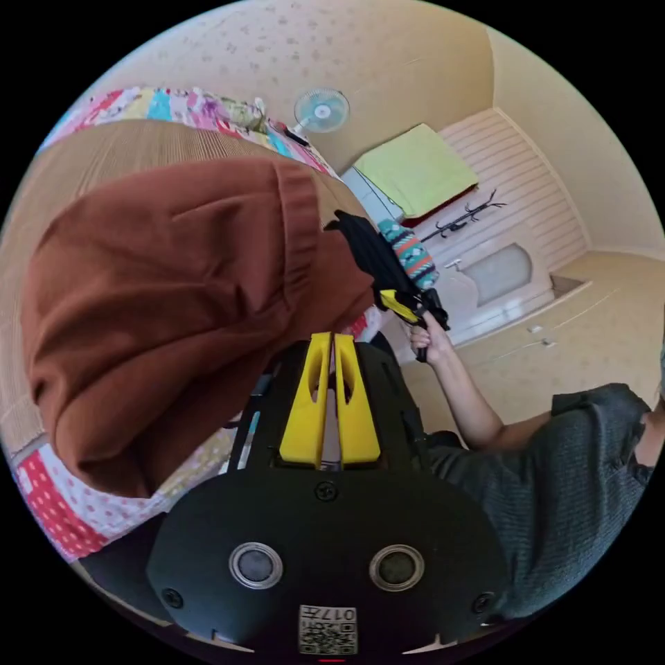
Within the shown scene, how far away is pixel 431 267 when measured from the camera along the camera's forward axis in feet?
2.697

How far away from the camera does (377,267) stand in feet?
2.486
